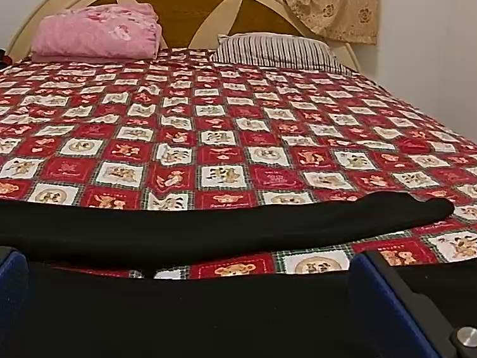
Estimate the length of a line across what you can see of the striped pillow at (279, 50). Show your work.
True span ≈ 55.0 cm
Endpoints: (216, 45), (335, 56)
Span in pixels = √((335 − 216)² + (56 − 45)²) = 120 px
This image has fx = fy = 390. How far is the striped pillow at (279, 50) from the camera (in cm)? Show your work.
Depth = focal length × true span / span in pixels = 390 × 55.0 / 120 = 178.8 cm
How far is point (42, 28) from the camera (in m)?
1.652
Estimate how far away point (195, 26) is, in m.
1.980
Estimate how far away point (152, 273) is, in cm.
42.3
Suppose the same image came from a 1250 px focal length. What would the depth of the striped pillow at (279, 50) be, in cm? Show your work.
Depth = focal length × true span / span in pixels = 1250 × 55.0 / 120 = 572.9 cm
